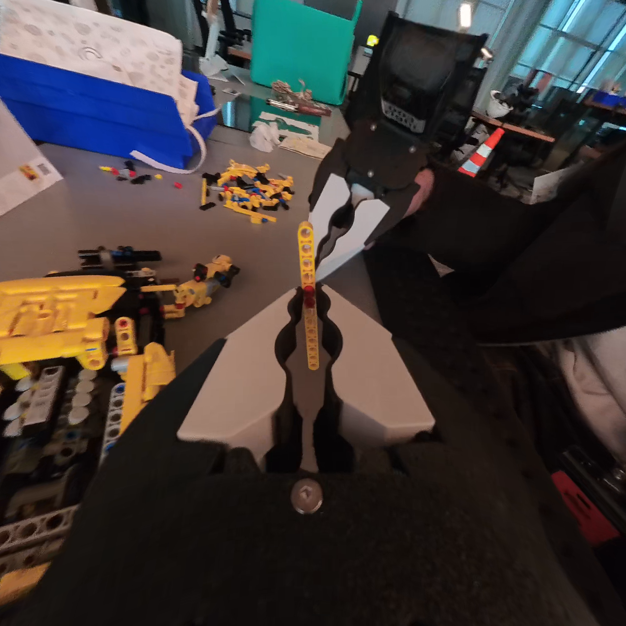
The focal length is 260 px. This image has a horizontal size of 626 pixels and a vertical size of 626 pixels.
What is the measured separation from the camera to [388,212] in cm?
23.7

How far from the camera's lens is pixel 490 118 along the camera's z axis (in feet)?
8.610

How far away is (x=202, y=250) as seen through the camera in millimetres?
315

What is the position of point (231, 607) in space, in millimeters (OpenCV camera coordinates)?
(-12, 42, 38)

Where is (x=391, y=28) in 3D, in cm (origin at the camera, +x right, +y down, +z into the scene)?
(29.9, -109.1, 100.7)

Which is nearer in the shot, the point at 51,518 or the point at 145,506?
the point at 145,506

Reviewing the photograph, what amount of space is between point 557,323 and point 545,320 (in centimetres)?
1.1

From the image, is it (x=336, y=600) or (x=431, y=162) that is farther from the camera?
(x=431, y=162)

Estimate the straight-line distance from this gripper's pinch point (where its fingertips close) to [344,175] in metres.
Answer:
0.144

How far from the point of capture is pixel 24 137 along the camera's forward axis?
12.39 inches

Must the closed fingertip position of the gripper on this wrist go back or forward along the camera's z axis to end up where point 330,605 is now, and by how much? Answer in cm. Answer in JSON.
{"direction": "back", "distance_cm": 11.5}

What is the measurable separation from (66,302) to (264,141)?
0.565 m

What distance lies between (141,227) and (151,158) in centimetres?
19.3

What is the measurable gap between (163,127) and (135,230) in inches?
7.77

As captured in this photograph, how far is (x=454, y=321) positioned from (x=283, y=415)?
277 mm

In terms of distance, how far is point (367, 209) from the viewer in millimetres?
238

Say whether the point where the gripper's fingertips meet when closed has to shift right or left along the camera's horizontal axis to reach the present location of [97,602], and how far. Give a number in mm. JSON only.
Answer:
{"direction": "left", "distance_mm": 31}

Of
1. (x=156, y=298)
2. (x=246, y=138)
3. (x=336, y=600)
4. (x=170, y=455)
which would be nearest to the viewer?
(x=336, y=600)

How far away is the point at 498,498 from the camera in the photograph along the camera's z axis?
5.3 centimetres

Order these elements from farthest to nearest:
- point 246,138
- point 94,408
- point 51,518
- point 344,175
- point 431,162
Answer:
point 246,138, point 431,162, point 344,175, point 94,408, point 51,518

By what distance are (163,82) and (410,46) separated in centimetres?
46.9

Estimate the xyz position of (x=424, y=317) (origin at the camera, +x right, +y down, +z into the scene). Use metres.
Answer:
(0.122, 0.005, 0.287)

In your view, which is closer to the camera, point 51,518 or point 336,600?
point 336,600

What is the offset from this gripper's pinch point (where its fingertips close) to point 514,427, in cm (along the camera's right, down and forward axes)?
(16.5, 10.8, 6.3)

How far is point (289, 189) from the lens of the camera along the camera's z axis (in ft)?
1.538

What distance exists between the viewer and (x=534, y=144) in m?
3.031

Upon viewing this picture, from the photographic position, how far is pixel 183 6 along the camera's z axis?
4789 mm
